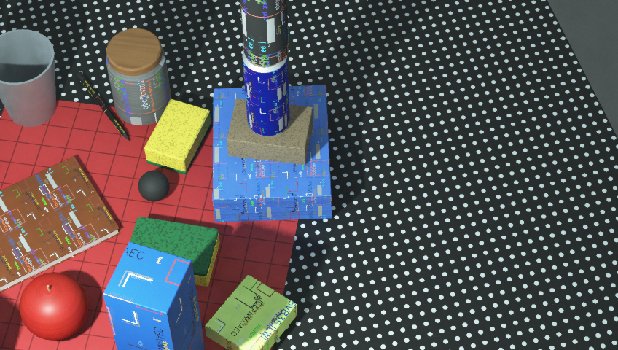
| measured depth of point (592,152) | 6.2 ft |
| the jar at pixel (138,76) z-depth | 6.1 ft |
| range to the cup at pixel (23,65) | 6.4 ft |
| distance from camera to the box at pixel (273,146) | 5.9 ft |
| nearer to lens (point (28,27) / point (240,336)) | point (240,336) |
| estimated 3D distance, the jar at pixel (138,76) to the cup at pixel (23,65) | 0.6 ft |
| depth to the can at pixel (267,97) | 5.7 ft |
